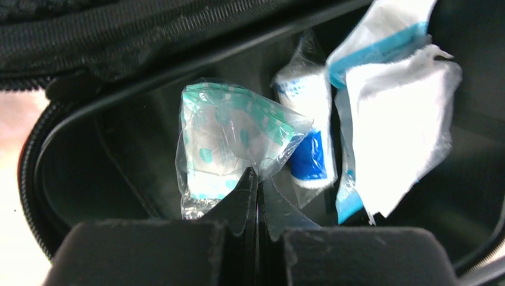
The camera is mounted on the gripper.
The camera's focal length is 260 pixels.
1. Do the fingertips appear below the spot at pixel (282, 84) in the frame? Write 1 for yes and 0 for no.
1
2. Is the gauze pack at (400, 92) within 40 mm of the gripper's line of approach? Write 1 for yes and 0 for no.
0
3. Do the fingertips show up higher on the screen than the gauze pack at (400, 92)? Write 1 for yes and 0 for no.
0
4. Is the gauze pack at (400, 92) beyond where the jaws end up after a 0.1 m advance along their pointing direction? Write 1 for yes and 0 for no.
0
